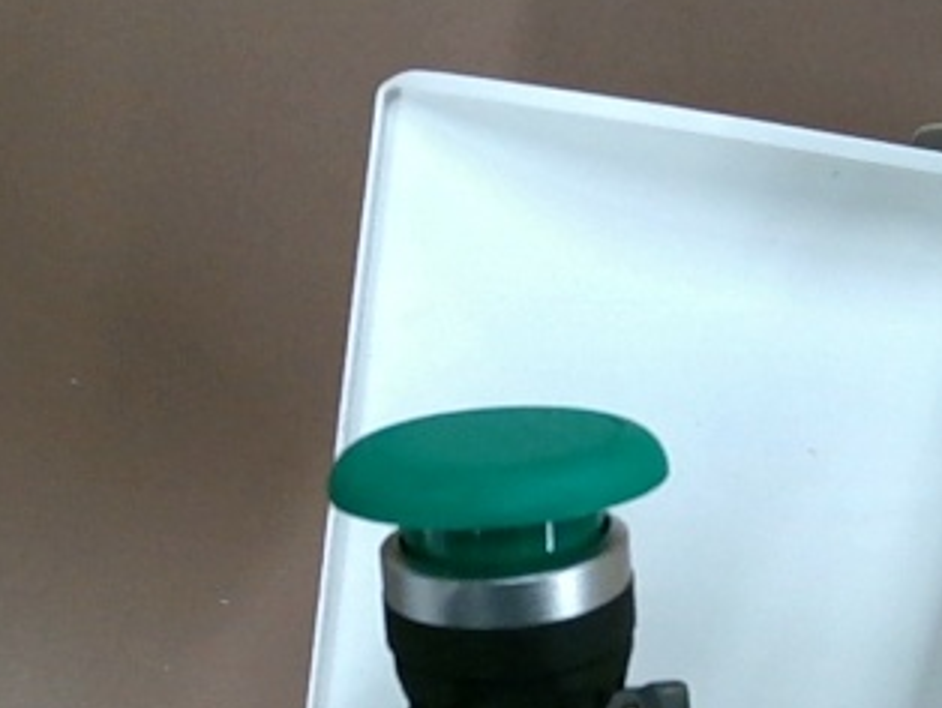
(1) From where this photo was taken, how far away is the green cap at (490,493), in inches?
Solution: About 5 inches.
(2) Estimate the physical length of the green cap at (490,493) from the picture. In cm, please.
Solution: About 4 centimetres.
